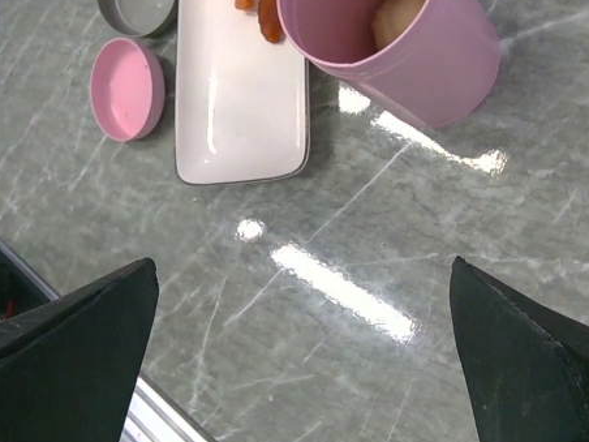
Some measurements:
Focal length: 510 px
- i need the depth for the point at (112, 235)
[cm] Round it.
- Looks like 61 cm.
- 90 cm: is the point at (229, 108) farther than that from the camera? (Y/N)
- N.
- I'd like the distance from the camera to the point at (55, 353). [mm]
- About 96 mm.
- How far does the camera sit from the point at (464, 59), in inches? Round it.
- The camera is 13 in from the point at (464, 59).
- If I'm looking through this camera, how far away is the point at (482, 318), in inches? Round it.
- It's about 5 in away.
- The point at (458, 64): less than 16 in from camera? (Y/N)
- Y.
